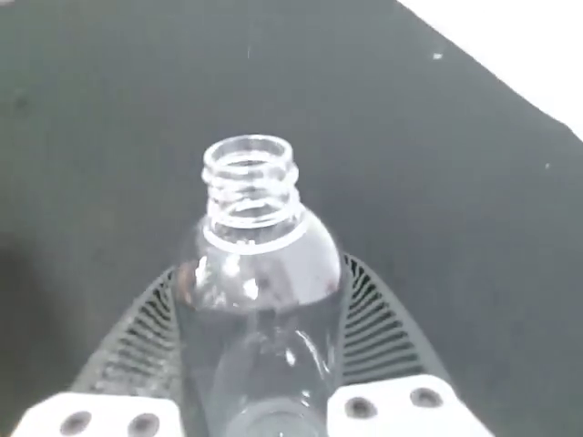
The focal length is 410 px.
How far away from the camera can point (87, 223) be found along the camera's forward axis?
206 mm

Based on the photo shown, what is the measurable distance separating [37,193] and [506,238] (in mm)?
250

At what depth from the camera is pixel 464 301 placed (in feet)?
0.687

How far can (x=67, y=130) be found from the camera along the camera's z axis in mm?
233

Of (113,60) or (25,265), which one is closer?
(25,265)

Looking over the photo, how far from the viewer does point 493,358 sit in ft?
0.644

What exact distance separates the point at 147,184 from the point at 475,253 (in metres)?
0.180

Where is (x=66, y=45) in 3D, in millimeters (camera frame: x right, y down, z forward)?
(-140, -106, 265)

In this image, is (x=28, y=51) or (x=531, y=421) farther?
(x=28, y=51)

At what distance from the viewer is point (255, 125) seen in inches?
9.97

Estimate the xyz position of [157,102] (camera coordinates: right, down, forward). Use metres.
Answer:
(-0.078, -0.067, 0.252)

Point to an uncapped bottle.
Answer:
(250, 182)

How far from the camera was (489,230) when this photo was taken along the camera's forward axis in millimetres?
234

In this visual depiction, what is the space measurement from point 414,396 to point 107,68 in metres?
0.259

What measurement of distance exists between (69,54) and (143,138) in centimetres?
8.4

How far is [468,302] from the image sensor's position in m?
0.209

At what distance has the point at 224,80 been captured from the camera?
0.268 metres
